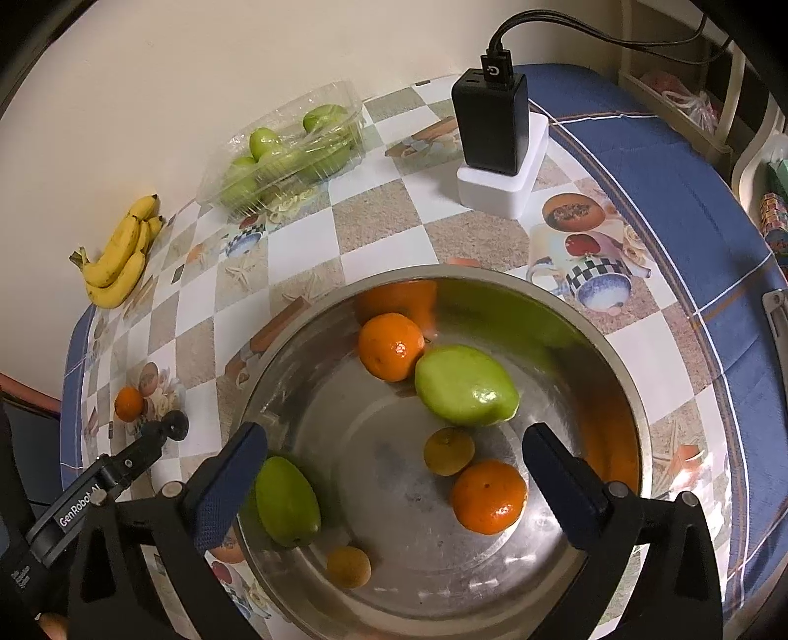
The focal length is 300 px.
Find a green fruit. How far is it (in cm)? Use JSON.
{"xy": [461, 383], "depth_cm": 13.4}
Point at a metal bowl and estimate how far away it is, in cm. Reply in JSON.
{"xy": [354, 432], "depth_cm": 17.6}
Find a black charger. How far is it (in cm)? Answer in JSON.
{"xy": [491, 96], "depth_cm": 11.8}
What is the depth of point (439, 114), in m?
0.26
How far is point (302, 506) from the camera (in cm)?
14.3
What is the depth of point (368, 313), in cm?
17.5
